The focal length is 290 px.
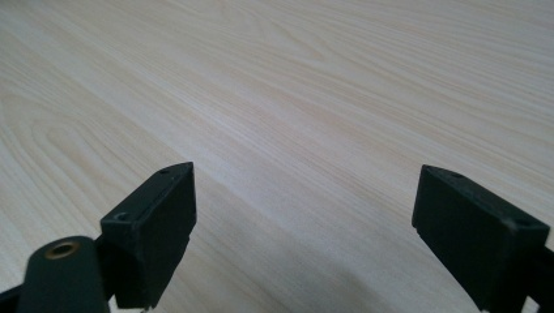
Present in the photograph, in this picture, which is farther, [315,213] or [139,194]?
[315,213]

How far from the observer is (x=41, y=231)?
134 mm

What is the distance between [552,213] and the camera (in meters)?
0.146

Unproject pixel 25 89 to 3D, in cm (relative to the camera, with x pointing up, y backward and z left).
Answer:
(4.6, -19.2, 17.1)

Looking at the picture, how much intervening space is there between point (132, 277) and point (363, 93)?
0.180m

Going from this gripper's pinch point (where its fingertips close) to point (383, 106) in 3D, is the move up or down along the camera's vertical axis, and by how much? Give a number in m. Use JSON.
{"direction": "up", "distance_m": 0.041}

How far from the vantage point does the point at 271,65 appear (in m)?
0.216

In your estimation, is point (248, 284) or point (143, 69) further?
point (143, 69)

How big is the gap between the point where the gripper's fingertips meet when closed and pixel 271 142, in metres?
0.061

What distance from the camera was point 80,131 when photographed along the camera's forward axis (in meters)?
0.172

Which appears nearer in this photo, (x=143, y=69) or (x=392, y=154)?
(x=392, y=154)

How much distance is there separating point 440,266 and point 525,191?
0.073 meters

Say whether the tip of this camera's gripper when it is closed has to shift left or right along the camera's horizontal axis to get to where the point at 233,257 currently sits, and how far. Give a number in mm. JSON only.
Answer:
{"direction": "left", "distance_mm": 29}

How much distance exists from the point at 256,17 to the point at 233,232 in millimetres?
203

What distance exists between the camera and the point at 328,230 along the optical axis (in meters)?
0.139

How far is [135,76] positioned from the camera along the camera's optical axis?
0.669ft

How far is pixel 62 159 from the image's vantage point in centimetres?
15.9

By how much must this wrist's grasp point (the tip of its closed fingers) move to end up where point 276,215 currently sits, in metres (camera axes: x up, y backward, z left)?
(-0.023, -0.030, 0.009)

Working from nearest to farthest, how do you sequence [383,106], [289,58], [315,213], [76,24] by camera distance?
[315,213], [383,106], [289,58], [76,24]

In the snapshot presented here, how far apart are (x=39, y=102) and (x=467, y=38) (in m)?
0.336

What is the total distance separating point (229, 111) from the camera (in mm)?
185

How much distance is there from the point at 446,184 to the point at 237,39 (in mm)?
204

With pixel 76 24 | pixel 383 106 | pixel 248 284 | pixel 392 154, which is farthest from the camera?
pixel 76 24

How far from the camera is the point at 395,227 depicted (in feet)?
0.460

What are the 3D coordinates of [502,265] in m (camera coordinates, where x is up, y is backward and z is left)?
(-0.024, -0.062, -0.050)

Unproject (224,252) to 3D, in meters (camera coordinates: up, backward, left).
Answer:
(-0.045, -0.131, 0.024)

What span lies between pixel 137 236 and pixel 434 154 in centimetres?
16.5
